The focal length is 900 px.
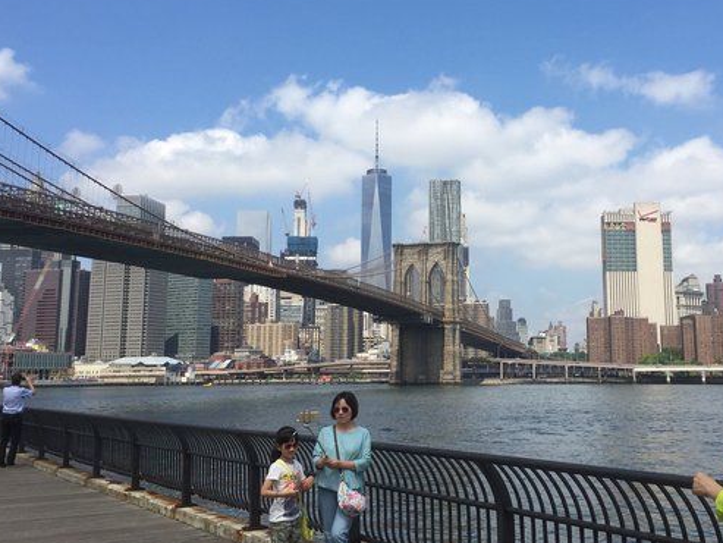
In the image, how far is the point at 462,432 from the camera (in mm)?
50451

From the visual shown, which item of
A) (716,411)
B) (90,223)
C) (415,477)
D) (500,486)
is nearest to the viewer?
(500,486)

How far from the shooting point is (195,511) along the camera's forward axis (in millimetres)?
11104

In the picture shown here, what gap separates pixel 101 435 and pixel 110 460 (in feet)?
1.57

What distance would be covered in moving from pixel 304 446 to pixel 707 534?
32.7ft

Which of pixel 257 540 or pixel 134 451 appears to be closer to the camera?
pixel 257 540

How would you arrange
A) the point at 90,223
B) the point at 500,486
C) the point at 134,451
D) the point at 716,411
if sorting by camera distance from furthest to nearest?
the point at 716,411
the point at 90,223
the point at 134,451
the point at 500,486

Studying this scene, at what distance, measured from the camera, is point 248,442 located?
33.8 feet

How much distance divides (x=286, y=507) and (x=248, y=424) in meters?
52.2

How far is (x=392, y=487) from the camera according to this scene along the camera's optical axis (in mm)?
8533

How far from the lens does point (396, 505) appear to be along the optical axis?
852 cm

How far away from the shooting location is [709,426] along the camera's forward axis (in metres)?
55.2

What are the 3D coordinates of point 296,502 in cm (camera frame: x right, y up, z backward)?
(-52, -190, -764)

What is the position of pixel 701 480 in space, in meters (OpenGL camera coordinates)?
(1.46, -0.90, -3.83)

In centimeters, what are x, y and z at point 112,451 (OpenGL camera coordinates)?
(-402, -289, -1519)

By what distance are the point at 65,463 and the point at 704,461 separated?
2533 cm

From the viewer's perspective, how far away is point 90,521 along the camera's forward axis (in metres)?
11.5

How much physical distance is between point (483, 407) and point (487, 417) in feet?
50.8

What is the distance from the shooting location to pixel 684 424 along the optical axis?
187 ft

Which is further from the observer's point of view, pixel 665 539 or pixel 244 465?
pixel 244 465

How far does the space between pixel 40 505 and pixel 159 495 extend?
5.57 feet

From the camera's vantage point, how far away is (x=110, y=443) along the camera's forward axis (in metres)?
15.2

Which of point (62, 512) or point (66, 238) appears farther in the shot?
point (66, 238)
